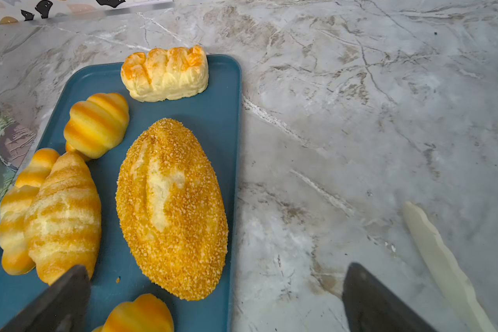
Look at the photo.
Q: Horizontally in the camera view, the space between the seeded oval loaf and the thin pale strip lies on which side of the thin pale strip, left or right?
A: left
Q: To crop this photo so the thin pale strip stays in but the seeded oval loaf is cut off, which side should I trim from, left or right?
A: left
